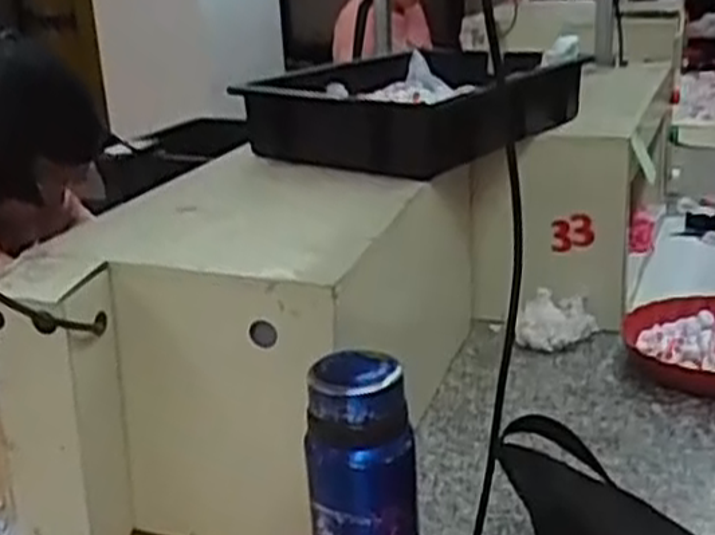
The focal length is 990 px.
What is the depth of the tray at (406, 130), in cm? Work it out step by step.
Edge pixels: (229, 91), (580, 91)
Physical size ≈ 45.5 cm
Apparent size = 580 - 229 = 351 px
Distance from the camera = focal length · physical size / apparent size = 990 · 45.5 / 351 = 128.3 cm
